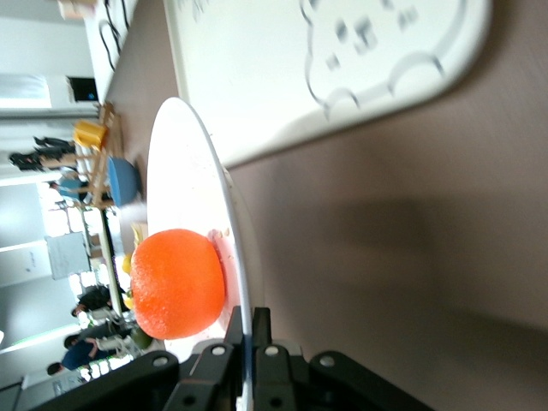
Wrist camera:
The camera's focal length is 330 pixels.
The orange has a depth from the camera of 20.2 cm.
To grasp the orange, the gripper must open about 5.8 cm.
